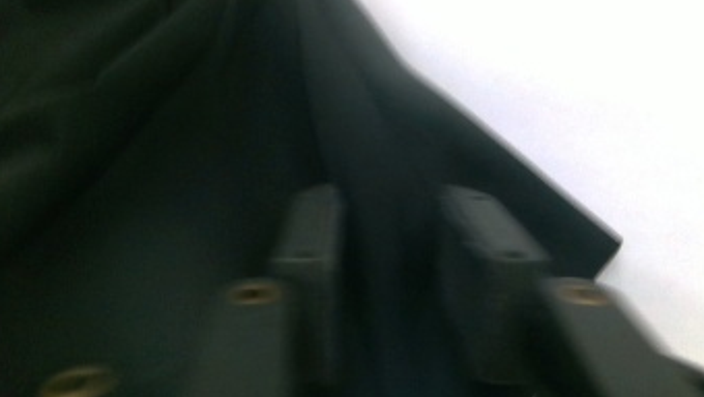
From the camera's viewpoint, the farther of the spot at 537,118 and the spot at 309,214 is the spot at 537,118.
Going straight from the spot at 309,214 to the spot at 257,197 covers 6.6 cm.
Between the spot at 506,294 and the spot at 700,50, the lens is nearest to the spot at 506,294.
